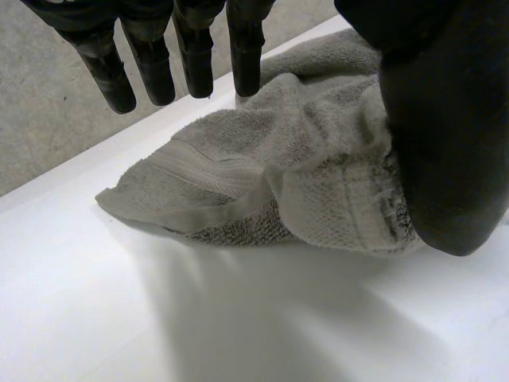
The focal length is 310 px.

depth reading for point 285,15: 763 millimetres.
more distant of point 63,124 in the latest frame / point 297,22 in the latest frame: Point 297,22 in the latest frame.
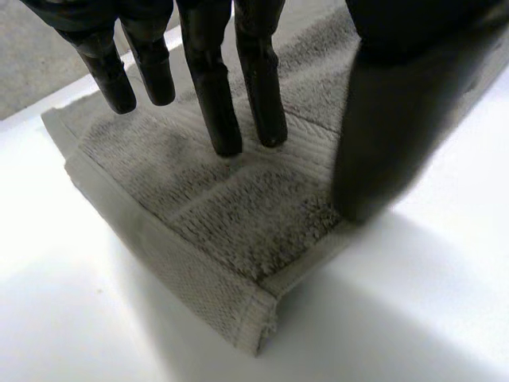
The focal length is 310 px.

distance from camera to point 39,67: 567 millimetres.
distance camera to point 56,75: 587 millimetres.
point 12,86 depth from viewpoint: 554 millimetres.
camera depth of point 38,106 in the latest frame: 556 millimetres.
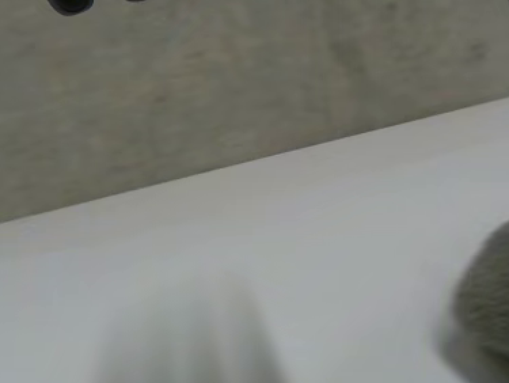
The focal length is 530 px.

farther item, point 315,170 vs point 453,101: Point 453,101.
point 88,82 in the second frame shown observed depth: 571 millimetres.
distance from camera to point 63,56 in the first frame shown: 559 millimetres.
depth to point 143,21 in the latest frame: 611 millimetres.
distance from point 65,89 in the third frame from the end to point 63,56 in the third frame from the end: 55 millimetres.
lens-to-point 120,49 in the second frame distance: 638 millimetres.
